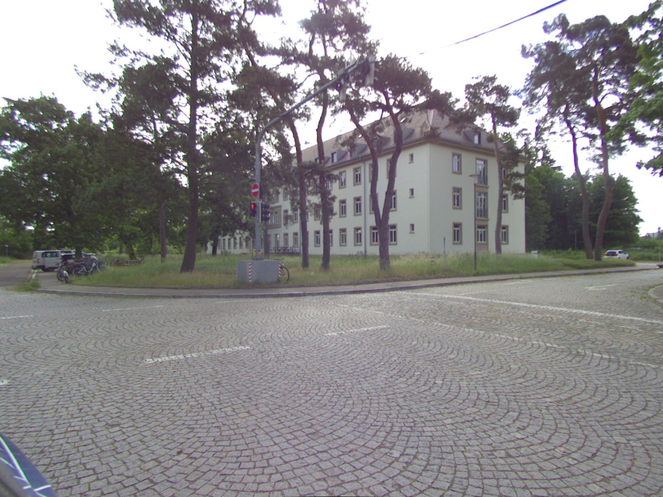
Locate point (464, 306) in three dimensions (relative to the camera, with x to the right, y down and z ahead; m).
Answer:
(3.73, 1.57, 11.51)

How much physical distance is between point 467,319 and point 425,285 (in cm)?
856

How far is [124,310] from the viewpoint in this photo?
37.6 feet

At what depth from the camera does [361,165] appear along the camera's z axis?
158 ft

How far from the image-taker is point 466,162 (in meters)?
43.0

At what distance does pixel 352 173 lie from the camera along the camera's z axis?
49627 mm

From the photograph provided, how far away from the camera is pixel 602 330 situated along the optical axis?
323 inches

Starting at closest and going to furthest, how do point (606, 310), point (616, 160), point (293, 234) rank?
point (606, 310) → point (616, 160) → point (293, 234)

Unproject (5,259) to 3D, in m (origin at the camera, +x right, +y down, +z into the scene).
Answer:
(-61.79, 2.07, 79.30)

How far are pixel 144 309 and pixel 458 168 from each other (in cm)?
3720

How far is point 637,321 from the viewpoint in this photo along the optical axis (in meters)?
9.16

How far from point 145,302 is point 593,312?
13.3 metres

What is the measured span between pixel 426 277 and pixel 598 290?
7331 mm

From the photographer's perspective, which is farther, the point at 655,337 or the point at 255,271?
the point at 255,271

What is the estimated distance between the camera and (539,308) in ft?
36.8

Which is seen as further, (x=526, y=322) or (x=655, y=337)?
(x=526, y=322)

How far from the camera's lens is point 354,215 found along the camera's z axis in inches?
1941

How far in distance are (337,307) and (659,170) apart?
42.6 feet

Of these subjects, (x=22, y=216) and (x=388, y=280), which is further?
(x=22, y=216)

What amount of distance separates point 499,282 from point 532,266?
800cm

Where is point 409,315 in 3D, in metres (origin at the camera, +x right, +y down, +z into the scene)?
(1.87, 1.57, 9.89)

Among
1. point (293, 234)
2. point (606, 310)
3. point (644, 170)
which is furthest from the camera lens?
point (293, 234)

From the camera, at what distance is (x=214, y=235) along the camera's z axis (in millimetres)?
62365
